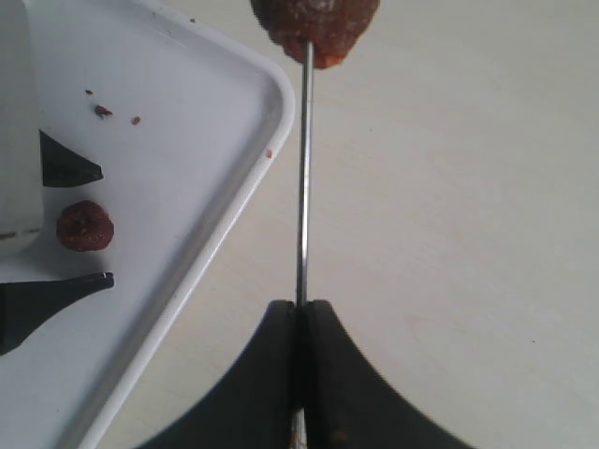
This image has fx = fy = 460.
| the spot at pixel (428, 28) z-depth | 23.5cm. |
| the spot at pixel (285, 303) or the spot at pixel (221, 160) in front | The spot at pixel (285, 303). |
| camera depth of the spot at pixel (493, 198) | 21.5cm. |
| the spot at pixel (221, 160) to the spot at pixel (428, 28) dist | 12.4cm. |
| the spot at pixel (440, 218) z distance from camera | 21.6cm. |
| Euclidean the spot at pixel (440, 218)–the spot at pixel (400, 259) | 2.7cm. |
